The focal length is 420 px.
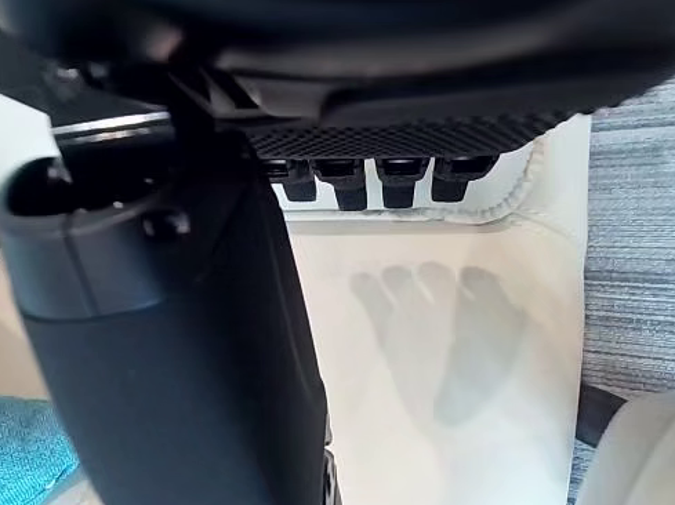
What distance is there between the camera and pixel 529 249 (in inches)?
8.87

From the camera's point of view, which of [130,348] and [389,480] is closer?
[130,348]

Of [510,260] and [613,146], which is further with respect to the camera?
[613,146]

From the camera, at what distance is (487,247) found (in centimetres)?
22.3

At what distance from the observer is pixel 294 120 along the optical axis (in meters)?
0.061

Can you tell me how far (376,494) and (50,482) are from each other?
0.227 meters

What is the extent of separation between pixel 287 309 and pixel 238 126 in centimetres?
2.8

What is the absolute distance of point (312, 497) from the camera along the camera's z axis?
6.7 cm

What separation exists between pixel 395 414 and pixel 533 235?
0.401ft

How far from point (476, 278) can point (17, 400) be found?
12.61 inches

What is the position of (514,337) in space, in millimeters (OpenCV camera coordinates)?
(93, 45, 215)

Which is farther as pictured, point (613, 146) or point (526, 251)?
point (613, 146)

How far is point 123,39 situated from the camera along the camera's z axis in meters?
0.046

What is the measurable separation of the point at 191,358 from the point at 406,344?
183 millimetres

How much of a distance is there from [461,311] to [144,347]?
19.2cm

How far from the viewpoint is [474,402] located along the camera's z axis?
204 mm

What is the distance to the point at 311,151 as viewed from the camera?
7.8 centimetres

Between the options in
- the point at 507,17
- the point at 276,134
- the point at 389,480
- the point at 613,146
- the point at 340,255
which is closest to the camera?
the point at 507,17

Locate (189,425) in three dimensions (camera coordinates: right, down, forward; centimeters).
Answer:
(-1.8, 2.1, 5.0)

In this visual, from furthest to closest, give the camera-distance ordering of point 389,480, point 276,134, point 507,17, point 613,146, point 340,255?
1. point 613,146
2. point 340,255
3. point 389,480
4. point 276,134
5. point 507,17

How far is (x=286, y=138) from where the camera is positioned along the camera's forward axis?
7.1 cm

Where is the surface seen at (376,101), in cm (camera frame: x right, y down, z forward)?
(0.5, -1.9, 5.3)

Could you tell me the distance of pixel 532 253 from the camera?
0.739 ft
